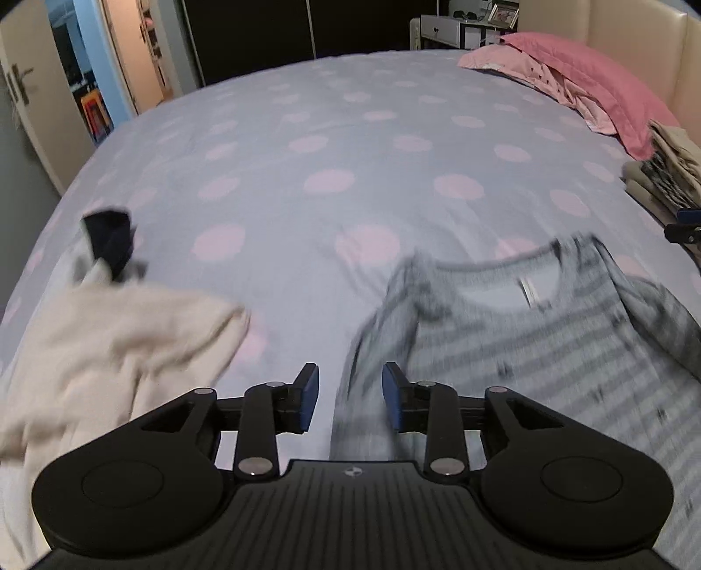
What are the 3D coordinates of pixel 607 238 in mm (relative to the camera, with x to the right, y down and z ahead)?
(366, -76, 359)

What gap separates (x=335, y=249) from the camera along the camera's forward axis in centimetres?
37.0

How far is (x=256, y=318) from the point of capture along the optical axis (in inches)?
12.48

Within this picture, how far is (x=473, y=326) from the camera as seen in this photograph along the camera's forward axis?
0.29 m

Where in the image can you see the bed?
(351, 145)

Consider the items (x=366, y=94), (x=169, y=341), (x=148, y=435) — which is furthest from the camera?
(x=366, y=94)

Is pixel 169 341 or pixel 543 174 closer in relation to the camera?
pixel 169 341

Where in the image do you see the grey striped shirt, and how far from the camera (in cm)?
(539, 338), 27.8 cm

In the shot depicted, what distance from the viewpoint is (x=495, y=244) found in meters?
0.36

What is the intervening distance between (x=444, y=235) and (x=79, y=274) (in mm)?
459

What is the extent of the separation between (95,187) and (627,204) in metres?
1.16

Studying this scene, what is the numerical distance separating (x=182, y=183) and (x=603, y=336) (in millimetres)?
676

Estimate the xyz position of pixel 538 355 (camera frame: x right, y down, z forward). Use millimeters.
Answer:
(174, 59, 267)

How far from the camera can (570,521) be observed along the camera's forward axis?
36 mm

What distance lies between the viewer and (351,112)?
641 mm

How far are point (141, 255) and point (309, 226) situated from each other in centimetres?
25.4

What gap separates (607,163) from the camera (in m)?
0.50

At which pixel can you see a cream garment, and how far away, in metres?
(110, 338), 0.230 metres

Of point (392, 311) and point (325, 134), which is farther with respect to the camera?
point (325, 134)

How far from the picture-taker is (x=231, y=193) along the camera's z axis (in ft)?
1.54
